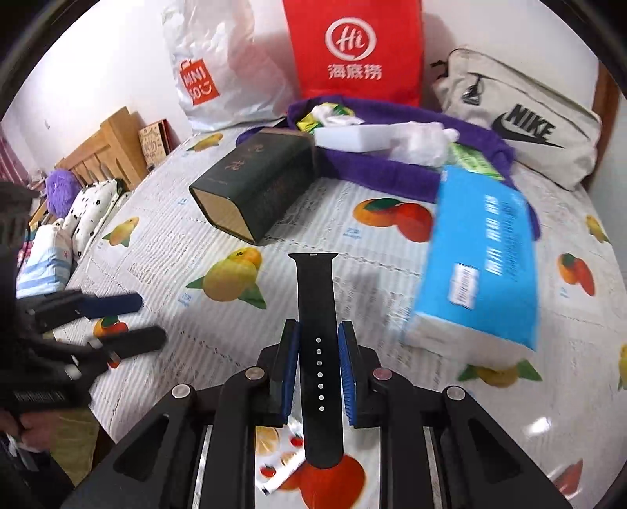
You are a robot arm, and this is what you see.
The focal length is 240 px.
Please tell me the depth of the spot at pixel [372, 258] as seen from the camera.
Roughly 21 cm
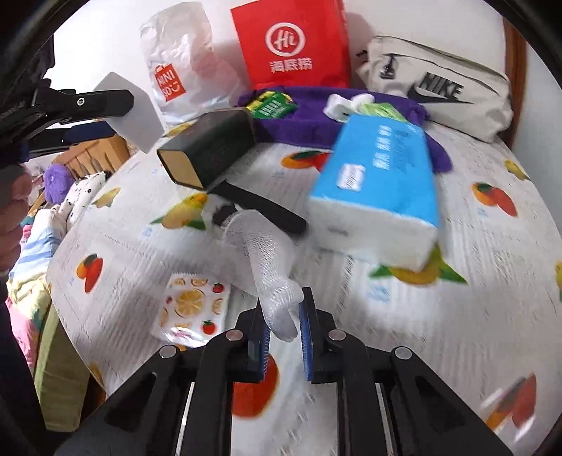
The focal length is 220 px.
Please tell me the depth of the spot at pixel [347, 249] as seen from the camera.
Roughly 16 cm
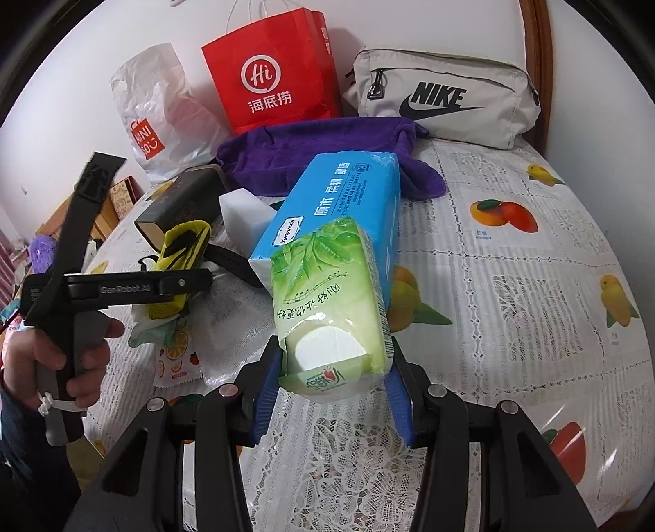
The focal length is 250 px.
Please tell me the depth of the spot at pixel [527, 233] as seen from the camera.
Roughly 20 cm
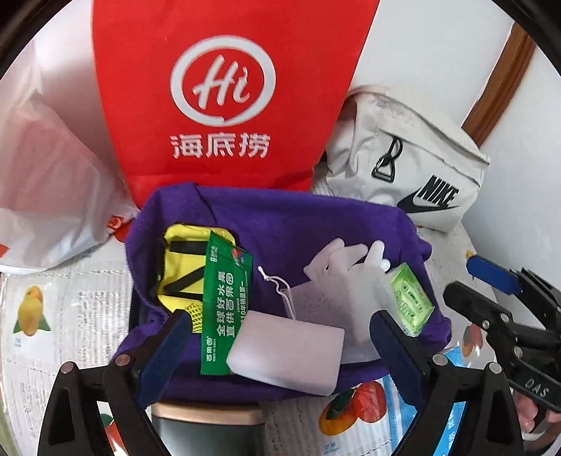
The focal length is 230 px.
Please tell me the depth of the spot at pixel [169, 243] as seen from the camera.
Roughly 20 cm
